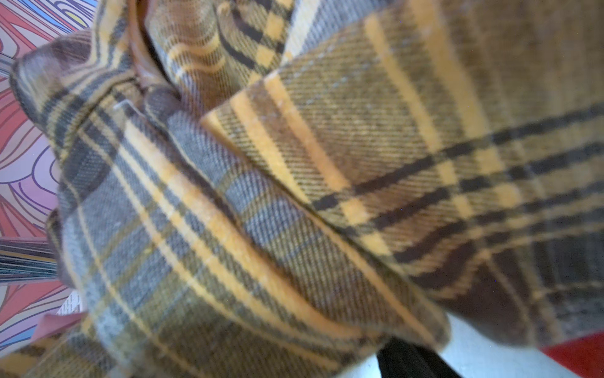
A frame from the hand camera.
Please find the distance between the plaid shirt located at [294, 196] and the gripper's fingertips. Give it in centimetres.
About 6.0 centimetres.

